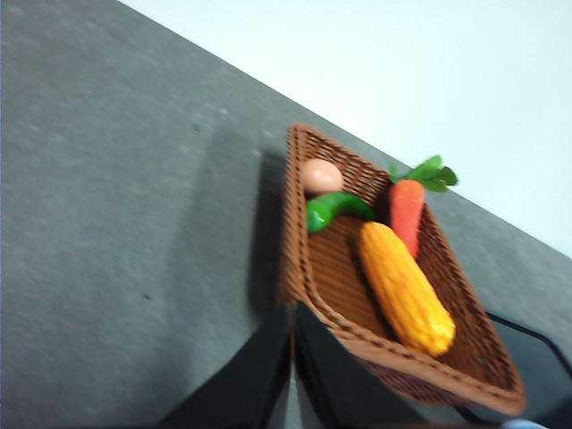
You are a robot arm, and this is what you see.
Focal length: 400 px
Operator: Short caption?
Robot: Toy produce in a brown basket
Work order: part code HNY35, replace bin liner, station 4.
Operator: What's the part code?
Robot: HNY35
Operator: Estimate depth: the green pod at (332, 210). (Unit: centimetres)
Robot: 39.4
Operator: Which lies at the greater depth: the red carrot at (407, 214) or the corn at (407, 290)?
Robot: red carrot
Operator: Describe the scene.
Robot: A brown basket sits on a dark grey surface, holding a yellow corn-like item, a red-orange carrot with green leaves, a green pepper and a round pinkish item. Dark, blurry gripper parts show at the bottom edge, and the background beyond the surface is pale.
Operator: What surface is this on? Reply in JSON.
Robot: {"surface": "dark grey speckled tabletop"}
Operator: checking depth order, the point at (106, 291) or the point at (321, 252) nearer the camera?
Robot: point at (106, 291)
